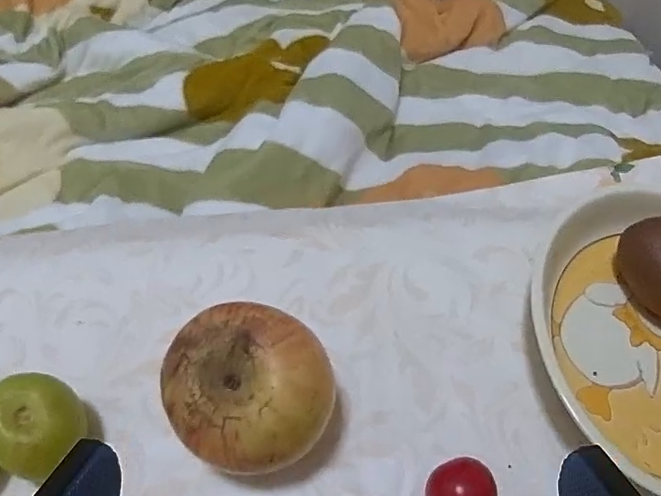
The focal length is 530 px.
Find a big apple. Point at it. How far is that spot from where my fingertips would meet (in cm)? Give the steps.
Where the fingertips would meet: at (341, 433), depth: about 13.1 cm
Big apple: at (248, 399), depth: about 19.3 cm
Forward = object depth - fingertip depth = 19.3 - 13.1 = 6.2 cm
Right of the fingertips: about -3.5 cm
Down from the fingertips: about 0.4 cm
Distance = sqrt(forward^2 + right^2 + down^2) = sqrt(6.2^2 + (-3.5)^2 + 0.4^2) = 7.1 cm
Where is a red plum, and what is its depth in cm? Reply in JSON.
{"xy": [460, 493], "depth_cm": 20.5}
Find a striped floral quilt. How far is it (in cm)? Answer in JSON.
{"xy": [261, 55], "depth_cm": 67.6}
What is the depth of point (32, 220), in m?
0.550
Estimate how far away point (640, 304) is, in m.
0.276
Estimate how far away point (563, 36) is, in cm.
76.8
